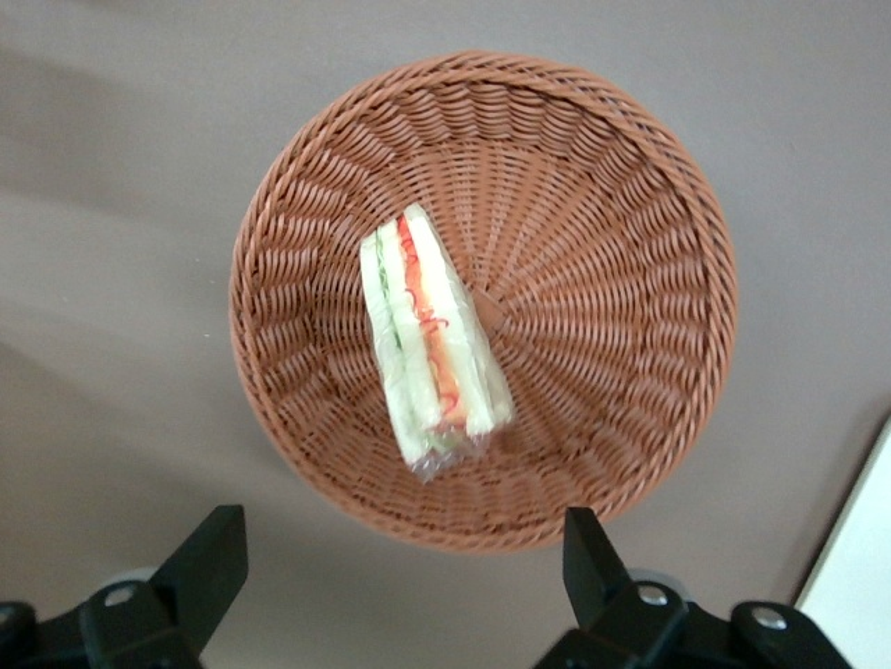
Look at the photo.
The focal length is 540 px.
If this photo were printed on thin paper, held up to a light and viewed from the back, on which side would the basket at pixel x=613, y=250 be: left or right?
left

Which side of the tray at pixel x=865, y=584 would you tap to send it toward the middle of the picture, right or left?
right

